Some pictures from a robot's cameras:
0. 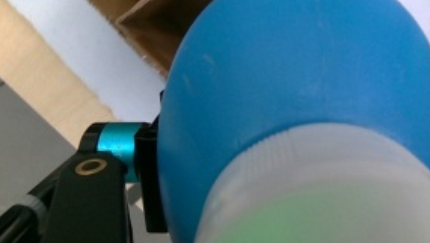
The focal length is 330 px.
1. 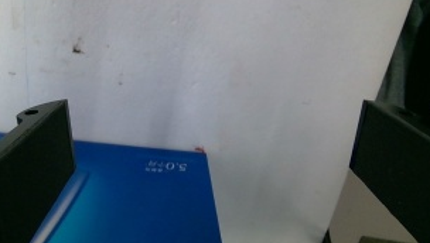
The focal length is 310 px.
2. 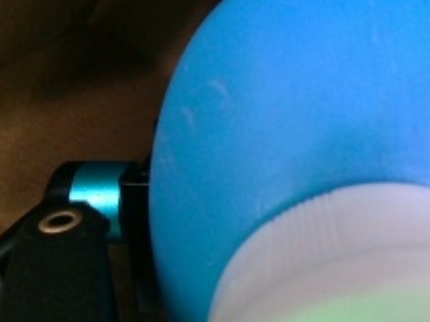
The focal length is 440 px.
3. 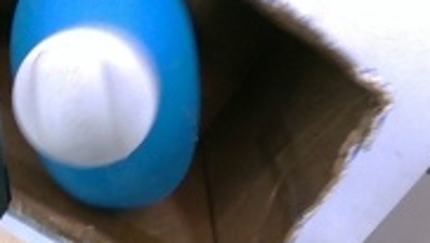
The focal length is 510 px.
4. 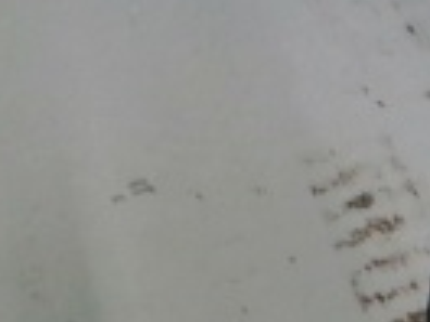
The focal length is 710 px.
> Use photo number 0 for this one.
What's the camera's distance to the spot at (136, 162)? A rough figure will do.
Maybe 10 cm.
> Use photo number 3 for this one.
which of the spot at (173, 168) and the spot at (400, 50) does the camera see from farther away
Farther: the spot at (400, 50)
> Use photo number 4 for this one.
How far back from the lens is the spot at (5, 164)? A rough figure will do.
25 cm from the camera.
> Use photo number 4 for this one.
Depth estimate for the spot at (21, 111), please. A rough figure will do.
Around 26 cm.
